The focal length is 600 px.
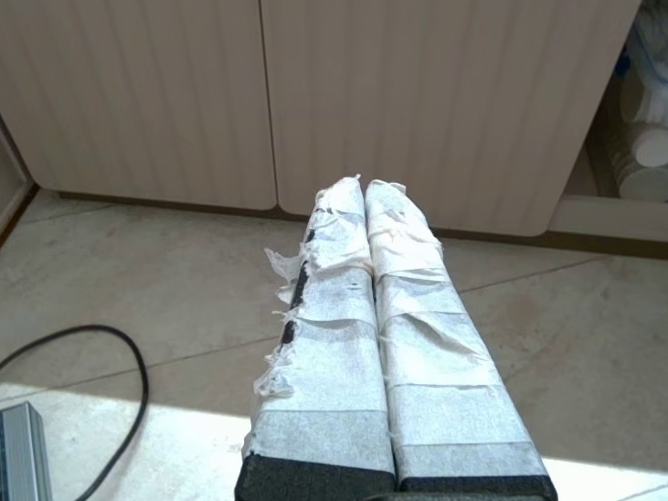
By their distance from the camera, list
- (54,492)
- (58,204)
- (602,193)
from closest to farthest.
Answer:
(54,492)
(602,193)
(58,204)

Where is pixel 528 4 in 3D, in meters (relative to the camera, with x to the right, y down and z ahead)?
(0.218, -0.277, 0.673)

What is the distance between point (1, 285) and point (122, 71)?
41.9 cm

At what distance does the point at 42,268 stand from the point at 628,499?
92.0cm

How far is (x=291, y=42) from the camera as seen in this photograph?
746 millimetres

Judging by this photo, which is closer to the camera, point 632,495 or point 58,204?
point 632,495

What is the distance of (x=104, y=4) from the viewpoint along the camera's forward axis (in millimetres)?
735

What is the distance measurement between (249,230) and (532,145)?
1.564 ft

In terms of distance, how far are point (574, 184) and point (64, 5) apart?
2.564 ft

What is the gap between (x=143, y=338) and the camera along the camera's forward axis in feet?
2.936

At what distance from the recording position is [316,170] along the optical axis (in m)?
0.911

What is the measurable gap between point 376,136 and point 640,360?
0.497m

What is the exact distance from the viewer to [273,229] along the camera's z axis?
1.033 m

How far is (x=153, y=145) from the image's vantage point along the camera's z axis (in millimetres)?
917

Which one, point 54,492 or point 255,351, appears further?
point 255,351

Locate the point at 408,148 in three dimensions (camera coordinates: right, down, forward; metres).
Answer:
(0.106, -0.145, 0.857)

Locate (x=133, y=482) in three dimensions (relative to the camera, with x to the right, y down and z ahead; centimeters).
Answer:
(-25.6, 29.6, 75.9)

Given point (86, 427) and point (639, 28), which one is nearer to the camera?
point (86, 427)

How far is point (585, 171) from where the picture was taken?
0.987m

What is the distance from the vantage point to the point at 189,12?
0.730 meters

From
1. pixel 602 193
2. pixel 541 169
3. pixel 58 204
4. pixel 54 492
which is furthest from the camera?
pixel 58 204

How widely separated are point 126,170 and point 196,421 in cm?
42.1

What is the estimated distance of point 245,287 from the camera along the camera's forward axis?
37.72 inches
